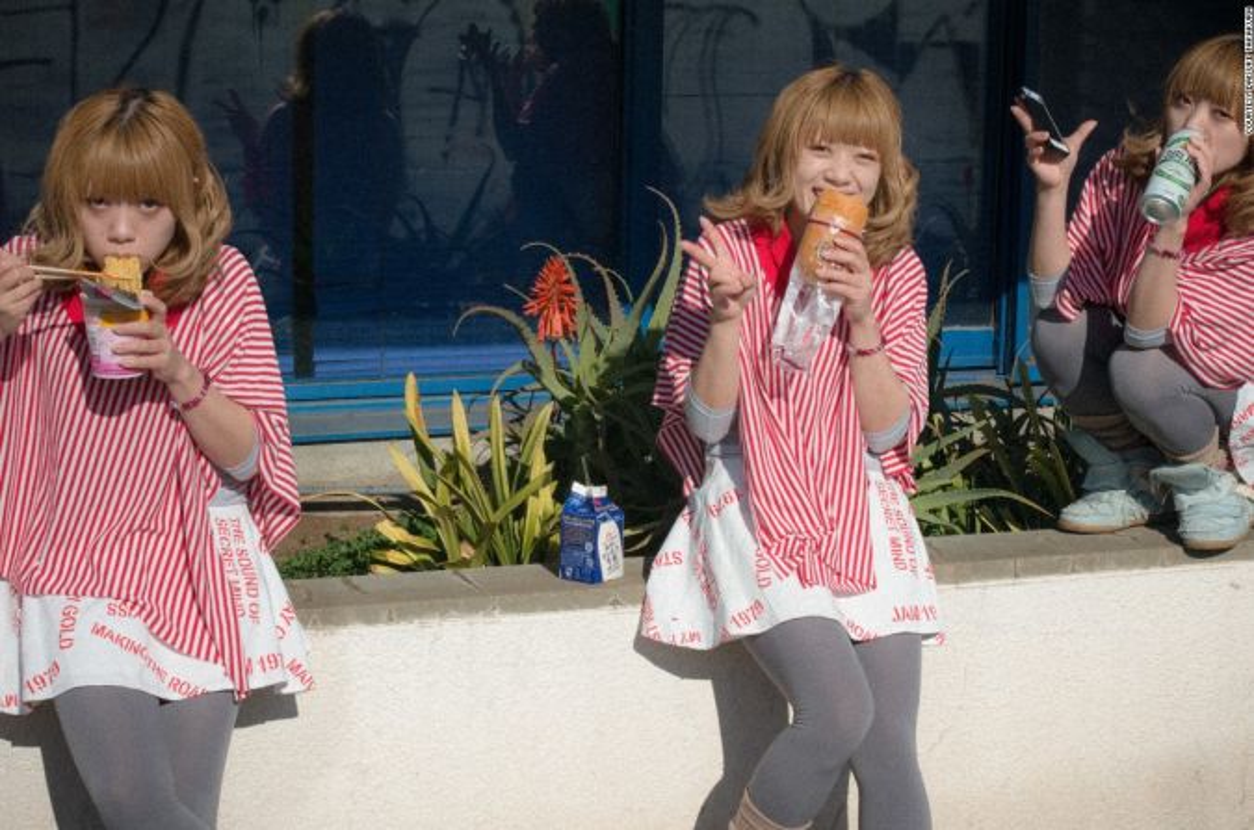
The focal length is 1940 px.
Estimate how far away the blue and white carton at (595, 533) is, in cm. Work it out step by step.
Opposite edges: (592, 485), (592, 584)
Real size ≈ 19.5 cm
Size in the image = 584 − 485 = 99 px
Depth = focal length × real size ÷ size in the image = 1940 × 19.5 ÷ 99 = 382.1 cm
